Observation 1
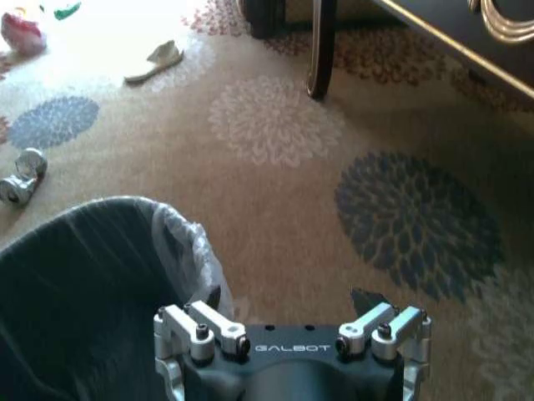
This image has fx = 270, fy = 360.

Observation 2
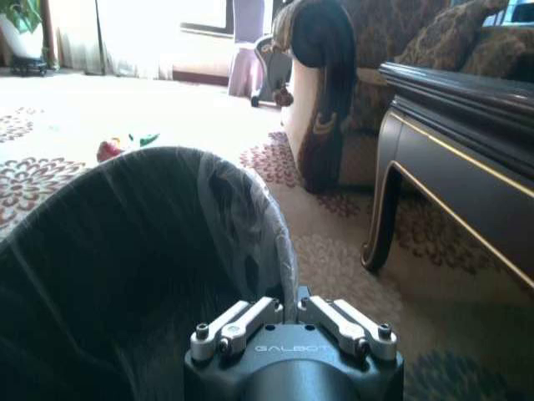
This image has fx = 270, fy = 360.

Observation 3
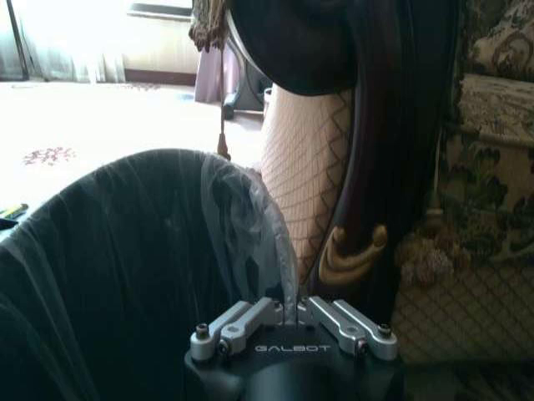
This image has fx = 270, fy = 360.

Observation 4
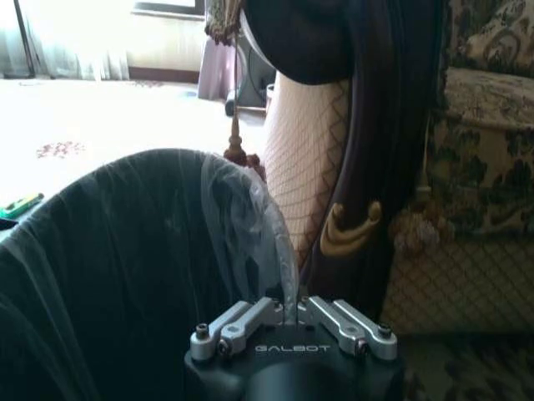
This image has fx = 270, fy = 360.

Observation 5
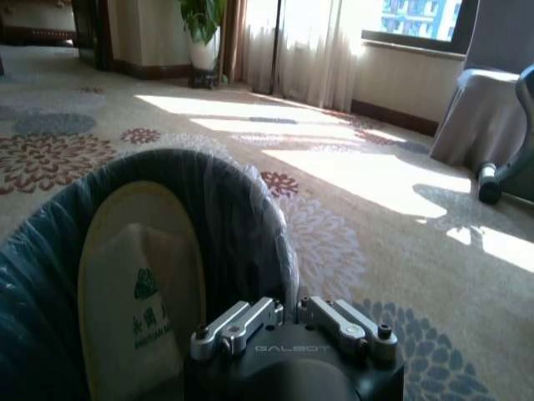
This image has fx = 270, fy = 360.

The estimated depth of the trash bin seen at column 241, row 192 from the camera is 214 millimeters.
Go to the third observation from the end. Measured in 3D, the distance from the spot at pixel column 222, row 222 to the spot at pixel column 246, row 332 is 106 millimeters.
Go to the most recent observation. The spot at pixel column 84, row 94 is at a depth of 1970 millimeters.
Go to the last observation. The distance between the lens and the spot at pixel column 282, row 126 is 1889 millimeters.
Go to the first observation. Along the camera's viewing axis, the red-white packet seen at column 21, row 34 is 1089 millimeters out.
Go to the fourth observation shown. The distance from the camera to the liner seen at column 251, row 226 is 214 millimeters.
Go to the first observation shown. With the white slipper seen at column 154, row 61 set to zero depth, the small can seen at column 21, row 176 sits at -429 millimeters.
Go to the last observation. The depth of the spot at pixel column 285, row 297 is 175 millimeters.
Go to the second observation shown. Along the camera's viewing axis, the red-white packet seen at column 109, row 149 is 1255 millimeters out.
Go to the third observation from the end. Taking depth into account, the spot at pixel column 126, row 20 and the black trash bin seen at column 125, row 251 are 2958 millimeters apart.
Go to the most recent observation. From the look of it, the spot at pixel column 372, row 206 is 1146 millimeters from the camera.
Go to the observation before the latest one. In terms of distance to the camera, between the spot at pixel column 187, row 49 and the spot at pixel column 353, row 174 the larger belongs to the spot at pixel column 187, row 49.
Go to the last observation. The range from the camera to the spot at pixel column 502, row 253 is 977 millimeters.
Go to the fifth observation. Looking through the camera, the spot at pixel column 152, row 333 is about 198 millimeters away.
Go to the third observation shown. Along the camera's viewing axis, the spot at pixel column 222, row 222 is 230 millimeters out.
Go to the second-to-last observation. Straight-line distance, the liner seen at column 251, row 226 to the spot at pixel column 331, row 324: 93 millimeters.
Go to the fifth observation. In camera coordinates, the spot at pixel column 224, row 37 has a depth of 2798 millimeters.
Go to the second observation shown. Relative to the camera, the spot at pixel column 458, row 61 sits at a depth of 1321 millimeters.
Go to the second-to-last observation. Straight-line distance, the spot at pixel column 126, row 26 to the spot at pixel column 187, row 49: 572 millimeters.
